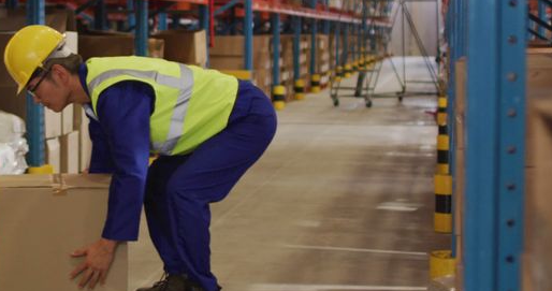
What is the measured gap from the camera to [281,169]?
9875 millimetres

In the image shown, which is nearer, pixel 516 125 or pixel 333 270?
pixel 516 125

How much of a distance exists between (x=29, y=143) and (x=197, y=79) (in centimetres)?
279

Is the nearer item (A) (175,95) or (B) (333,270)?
(A) (175,95)

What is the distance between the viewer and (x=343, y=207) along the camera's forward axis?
25.7 ft

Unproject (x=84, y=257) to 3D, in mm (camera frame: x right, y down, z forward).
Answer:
(-780, 456, 4370)

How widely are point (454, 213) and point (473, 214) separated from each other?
2.59 meters

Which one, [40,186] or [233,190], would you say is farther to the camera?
[233,190]

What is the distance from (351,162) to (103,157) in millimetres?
5858

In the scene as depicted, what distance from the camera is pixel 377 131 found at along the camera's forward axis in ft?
44.3

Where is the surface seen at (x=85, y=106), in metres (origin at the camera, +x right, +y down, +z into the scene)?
(-0.81, -0.16, 4.55)

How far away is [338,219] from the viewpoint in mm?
7362

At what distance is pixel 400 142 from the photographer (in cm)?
1228

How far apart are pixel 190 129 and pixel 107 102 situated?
0.50 meters

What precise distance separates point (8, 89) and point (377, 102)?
1243 centimetres

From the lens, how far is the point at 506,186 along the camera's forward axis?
1979 mm

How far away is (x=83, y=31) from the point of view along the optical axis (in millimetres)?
9353

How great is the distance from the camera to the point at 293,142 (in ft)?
39.7

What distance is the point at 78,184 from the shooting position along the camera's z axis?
437 centimetres

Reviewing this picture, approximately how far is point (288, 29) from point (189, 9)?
1068cm

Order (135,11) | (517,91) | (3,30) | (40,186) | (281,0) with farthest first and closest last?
1. (281,0)
2. (135,11)
3. (3,30)
4. (40,186)
5. (517,91)

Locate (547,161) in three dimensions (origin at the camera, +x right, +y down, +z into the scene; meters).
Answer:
(0.40, 0.02, 1.64)

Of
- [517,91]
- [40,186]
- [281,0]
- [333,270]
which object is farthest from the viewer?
[281,0]
